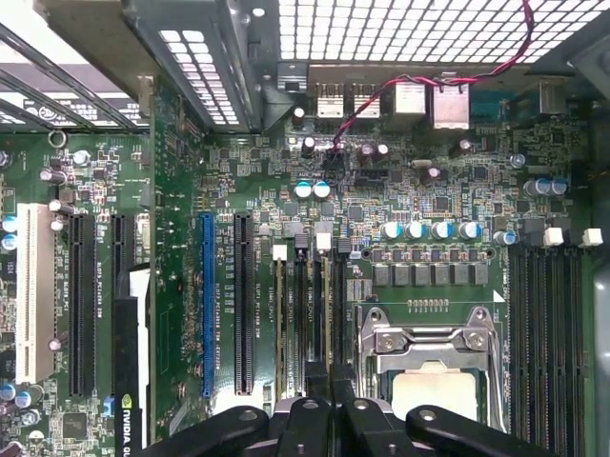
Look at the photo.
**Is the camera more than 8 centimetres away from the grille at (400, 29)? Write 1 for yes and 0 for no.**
1

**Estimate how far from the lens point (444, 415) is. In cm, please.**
10.7 centimetres

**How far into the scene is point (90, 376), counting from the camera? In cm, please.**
18.9 centimetres

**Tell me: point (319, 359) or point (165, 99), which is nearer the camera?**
Point (165, 99)

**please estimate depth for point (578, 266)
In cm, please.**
19.7 centimetres

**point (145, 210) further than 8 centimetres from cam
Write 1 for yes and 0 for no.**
1

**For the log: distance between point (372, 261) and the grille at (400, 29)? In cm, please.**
10.8 centimetres

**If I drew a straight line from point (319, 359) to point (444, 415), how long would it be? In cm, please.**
9.2 centimetres

